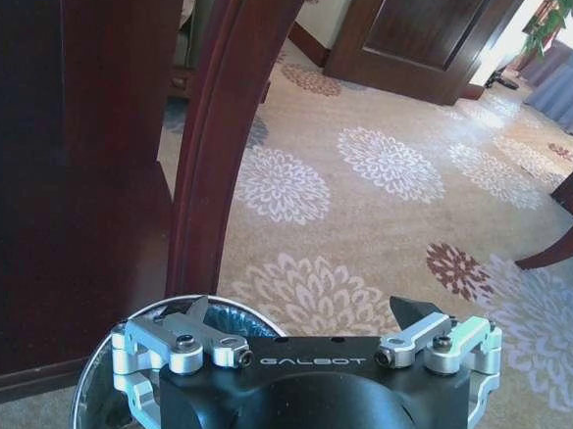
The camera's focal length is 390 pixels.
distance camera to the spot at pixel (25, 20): 59.0 cm
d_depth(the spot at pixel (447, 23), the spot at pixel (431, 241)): 70.4 cm
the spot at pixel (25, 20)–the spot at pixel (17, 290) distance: 42.0 cm
